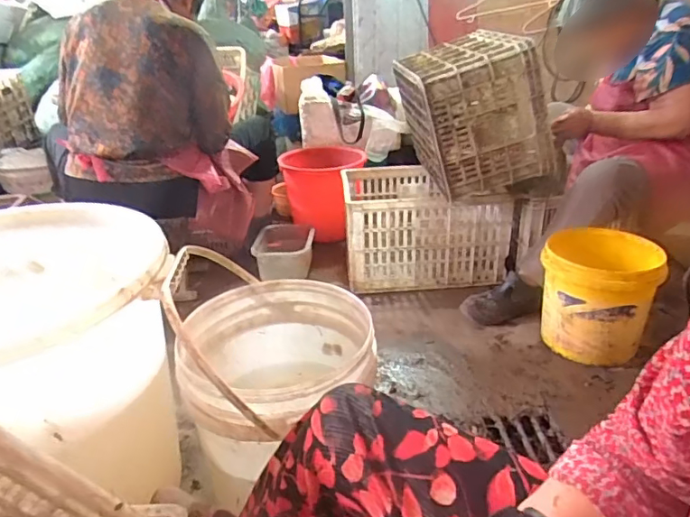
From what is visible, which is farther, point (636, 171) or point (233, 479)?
point (636, 171)

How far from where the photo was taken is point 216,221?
1673 mm

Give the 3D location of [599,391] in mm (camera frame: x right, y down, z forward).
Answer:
(566, 295, 1168)

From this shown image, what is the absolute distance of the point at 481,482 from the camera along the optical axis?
1.652 ft

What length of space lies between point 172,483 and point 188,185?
79.6cm

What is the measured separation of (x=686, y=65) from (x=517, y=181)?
49.3 cm

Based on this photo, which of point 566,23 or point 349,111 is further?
point 349,111

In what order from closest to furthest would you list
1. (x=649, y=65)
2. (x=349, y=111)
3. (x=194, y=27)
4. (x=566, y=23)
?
(x=649, y=65) → (x=194, y=27) → (x=566, y=23) → (x=349, y=111)

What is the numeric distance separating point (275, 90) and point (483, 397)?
193.1cm

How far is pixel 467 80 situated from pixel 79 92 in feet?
3.42

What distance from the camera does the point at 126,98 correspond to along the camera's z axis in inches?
57.03

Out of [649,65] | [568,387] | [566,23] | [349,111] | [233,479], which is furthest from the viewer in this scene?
[349,111]

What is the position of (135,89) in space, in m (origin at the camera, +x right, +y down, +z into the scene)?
(-0.567, -0.457, 1.445)

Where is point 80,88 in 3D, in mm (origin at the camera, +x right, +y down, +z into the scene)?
(-719, -463, 1459)

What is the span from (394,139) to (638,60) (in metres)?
0.96

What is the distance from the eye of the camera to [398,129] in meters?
2.10

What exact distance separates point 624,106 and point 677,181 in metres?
0.26

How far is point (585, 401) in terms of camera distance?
114.1 cm

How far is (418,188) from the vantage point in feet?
6.18

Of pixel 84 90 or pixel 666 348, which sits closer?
pixel 666 348

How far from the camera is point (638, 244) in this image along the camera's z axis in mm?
1286

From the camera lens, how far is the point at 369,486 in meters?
0.54

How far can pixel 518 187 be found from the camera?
57.01 inches
